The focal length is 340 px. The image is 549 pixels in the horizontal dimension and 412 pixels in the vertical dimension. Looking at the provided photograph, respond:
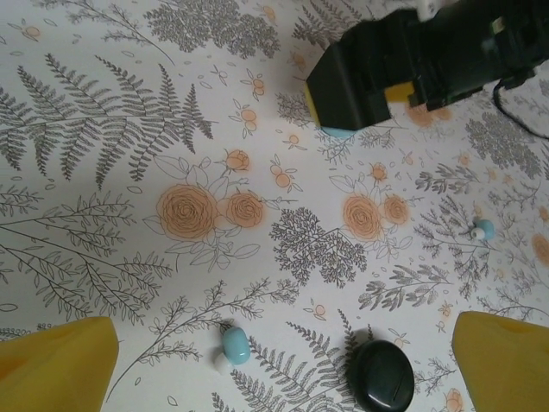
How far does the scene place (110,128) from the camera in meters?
0.226

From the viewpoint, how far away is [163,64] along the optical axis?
0.857 feet

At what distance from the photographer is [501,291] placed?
13.02 inches

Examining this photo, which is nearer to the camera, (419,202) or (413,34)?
(413,34)

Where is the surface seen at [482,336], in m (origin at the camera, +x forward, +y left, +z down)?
(0.077, -0.049, 0.031)

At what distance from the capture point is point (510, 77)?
0.661ft

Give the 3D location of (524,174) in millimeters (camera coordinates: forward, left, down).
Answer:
(429, -325, -41)

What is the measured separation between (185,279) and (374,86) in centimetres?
17.1

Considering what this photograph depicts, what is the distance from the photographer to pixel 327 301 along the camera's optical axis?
9.73 inches

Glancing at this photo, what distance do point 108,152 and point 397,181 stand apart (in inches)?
9.86

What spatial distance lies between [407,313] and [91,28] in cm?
32.9

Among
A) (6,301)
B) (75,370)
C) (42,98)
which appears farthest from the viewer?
(42,98)

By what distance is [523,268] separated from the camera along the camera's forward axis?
0.358 meters

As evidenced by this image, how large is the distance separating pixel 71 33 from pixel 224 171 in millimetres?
146

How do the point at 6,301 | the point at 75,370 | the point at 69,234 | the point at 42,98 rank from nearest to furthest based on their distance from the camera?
the point at 75,370
the point at 6,301
the point at 69,234
the point at 42,98

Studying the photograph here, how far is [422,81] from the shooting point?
0.703 feet

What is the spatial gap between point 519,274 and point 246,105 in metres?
0.332

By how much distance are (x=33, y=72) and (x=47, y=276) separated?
134mm

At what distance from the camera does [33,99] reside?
21.2 centimetres

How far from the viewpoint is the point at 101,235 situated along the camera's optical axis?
0.201 m

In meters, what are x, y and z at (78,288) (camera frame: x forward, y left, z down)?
(0.187, 0.109, 0.046)

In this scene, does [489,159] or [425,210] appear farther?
[489,159]
